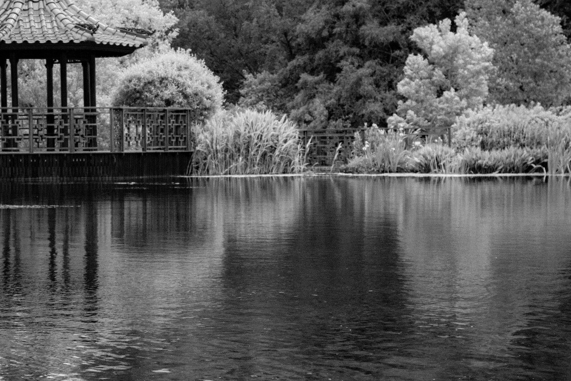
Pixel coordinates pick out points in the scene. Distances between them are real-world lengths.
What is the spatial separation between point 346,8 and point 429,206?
25.3m

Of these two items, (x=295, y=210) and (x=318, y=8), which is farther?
(x=318, y=8)

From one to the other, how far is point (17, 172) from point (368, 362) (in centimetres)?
2325

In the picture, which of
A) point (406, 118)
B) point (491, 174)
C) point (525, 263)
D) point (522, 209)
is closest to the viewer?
point (525, 263)

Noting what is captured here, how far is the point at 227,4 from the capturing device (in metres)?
52.2

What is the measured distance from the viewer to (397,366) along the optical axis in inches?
224

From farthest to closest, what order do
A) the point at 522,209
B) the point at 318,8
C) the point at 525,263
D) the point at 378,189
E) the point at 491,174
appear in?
the point at 318,8 → the point at 491,174 → the point at 378,189 → the point at 522,209 → the point at 525,263

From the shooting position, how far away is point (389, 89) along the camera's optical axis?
43.0m

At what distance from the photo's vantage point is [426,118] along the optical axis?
110ft

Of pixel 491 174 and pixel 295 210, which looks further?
pixel 491 174

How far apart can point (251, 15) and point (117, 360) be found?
47472mm

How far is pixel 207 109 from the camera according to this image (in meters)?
30.4

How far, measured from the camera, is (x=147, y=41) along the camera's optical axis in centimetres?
3041

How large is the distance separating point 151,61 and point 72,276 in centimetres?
2249

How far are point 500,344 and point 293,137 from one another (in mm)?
23406

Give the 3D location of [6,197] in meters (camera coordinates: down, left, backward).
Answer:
(0.11, 4.48, -19.86)

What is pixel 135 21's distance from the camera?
132ft

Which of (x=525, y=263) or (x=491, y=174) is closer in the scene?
(x=525, y=263)

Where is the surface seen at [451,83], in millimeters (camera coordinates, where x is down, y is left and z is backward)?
(-2849, -4436, -34183)

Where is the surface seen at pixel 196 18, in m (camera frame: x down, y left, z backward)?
(-7.09, 3.65, -51.69)

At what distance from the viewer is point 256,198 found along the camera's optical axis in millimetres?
19723

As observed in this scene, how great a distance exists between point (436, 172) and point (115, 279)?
20450mm

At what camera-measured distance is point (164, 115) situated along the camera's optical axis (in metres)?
29.7
